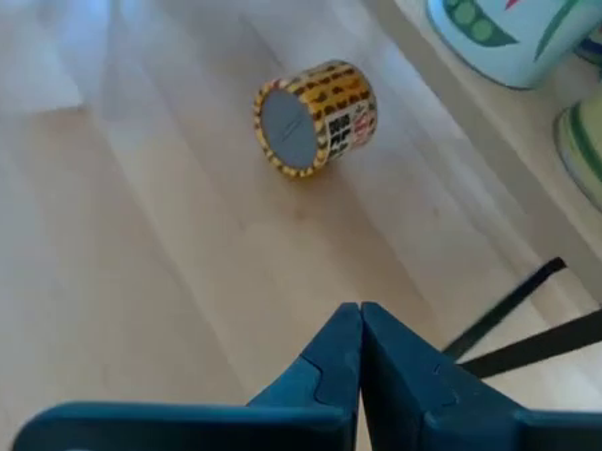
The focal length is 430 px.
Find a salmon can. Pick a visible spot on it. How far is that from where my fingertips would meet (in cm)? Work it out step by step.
Where the fingertips would meet: pixel (357, 321), depth ≈ 11.0 cm
Salmon can: pixel (315, 106), depth ≈ 26.3 cm
Ahead = object depth - fingertip depth = 26.3 - 11.0 = 15.3 cm
Right of the fingertips ≈ -1.1 cm
Down from the fingertips ≈ -10.4 cm
Total distance = √(ahead² + right² + down²) = √(15.3² + (-1.1)² + (-10.4)²) = 18.5 cm
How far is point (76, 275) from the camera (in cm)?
22.2
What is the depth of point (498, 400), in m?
0.060
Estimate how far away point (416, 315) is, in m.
0.300
